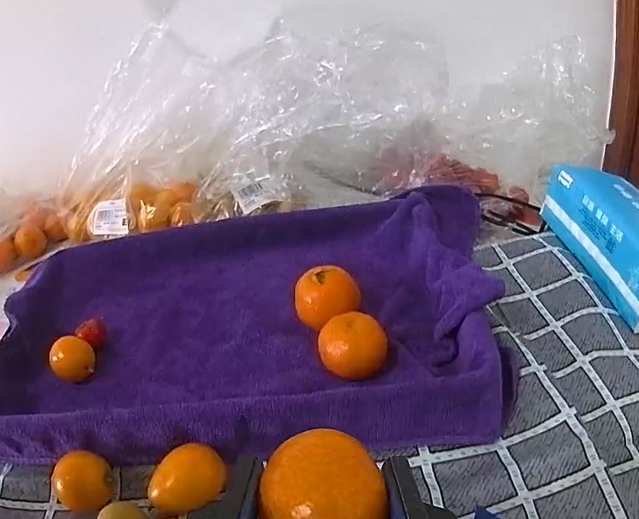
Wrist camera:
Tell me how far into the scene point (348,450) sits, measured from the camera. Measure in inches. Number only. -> 4.0
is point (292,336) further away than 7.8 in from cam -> Yep.
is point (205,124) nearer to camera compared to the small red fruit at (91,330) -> Nope.
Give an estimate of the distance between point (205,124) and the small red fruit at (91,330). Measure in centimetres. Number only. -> 25.4
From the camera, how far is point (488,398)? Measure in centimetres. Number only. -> 21.1
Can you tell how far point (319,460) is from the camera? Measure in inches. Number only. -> 3.8
